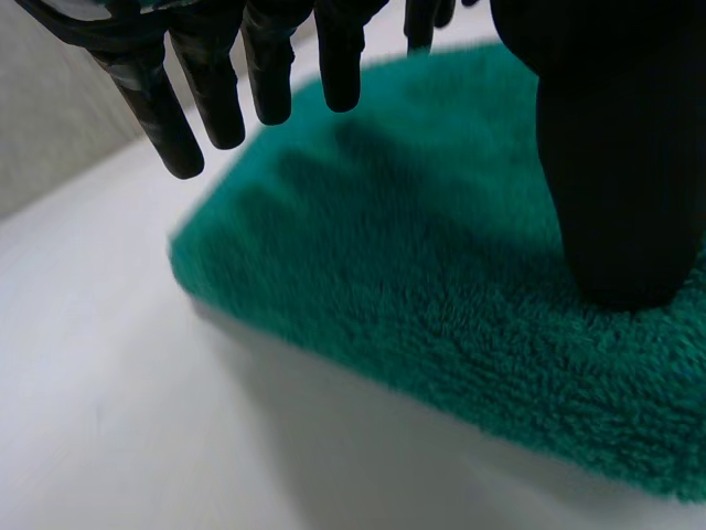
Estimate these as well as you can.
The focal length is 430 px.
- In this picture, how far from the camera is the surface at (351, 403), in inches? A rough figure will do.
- 6 inches
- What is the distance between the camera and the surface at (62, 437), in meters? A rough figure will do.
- 0.19 meters
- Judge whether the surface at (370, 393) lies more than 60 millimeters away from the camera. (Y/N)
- Y
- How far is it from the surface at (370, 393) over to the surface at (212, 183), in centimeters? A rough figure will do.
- 26 centimeters
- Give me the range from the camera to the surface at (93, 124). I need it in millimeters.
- 591 millimeters
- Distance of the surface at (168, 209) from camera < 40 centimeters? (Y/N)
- Y
